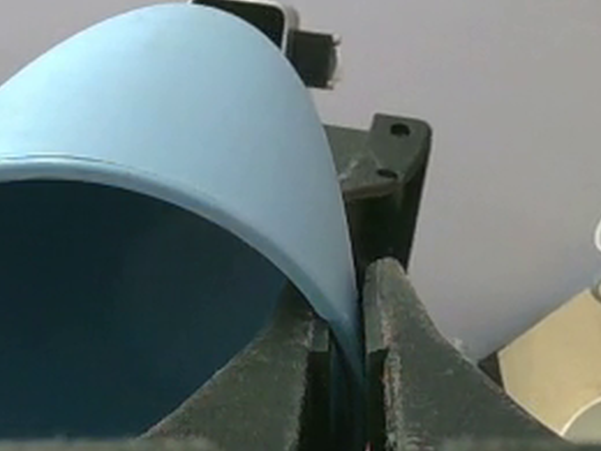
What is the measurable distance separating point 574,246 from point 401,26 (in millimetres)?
292

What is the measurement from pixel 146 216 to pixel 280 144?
58 mm

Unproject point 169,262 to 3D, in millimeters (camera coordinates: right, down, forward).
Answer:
(-26, 7, 182)

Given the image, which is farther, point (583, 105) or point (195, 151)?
point (583, 105)

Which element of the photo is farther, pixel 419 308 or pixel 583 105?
pixel 583 105

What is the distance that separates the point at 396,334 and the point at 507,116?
77.3 centimetres

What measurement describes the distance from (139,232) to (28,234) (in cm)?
2.3

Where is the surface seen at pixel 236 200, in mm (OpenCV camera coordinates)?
(-7, -3, 109)

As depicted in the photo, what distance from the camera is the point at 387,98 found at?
0.85m

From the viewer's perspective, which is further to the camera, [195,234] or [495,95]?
[495,95]

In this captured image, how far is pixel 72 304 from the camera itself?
0.562ft

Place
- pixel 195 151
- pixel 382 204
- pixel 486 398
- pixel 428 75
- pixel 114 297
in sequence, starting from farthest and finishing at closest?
pixel 428 75
pixel 382 204
pixel 114 297
pixel 195 151
pixel 486 398

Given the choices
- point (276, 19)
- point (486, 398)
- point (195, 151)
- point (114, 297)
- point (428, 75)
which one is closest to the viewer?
point (486, 398)

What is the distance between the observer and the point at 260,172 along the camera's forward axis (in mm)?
121

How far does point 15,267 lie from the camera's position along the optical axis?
16.4cm

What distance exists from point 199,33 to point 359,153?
0.16 m

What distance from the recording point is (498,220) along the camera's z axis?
2.964 ft

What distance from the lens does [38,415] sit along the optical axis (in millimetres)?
155

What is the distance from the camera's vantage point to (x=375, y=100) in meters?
0.85

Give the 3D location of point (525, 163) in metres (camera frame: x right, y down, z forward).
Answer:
(0.219, -0.061, 0.871)

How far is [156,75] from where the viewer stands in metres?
0.14

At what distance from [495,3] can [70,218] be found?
686mm

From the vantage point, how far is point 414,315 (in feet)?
0.38
